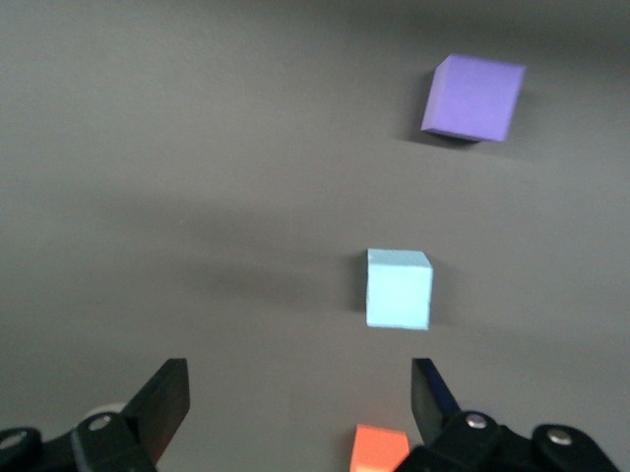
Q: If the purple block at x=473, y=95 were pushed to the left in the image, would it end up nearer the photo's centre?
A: yes
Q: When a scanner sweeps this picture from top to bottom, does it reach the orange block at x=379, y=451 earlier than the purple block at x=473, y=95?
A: no
